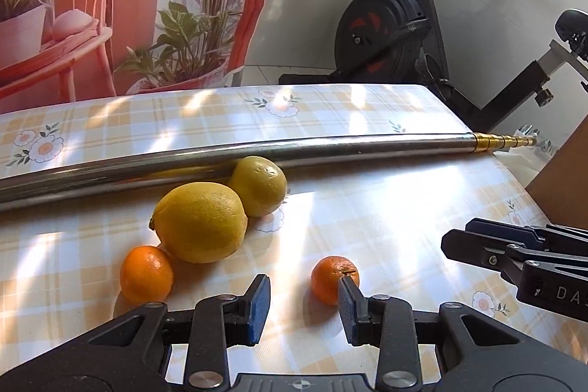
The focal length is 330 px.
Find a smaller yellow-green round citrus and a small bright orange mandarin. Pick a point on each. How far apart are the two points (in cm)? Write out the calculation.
Smaller yellow-green round citrus: pixel (258, 180), depth ≈ 24.3 cm
Small bright orange mandarin: pixel (145, 269), depth ≈ 18.2 cm
Offset across the image ≈ 8.5 cm
Depth offset = 24.3 - 18.2 = 6.1 cm
Distance = √(offset across the image² + depth offset²) = √(8.5² + 6.1²) = 10.5 cm
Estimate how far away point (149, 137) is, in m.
0.295
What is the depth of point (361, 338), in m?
0.102
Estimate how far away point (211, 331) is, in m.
0.081
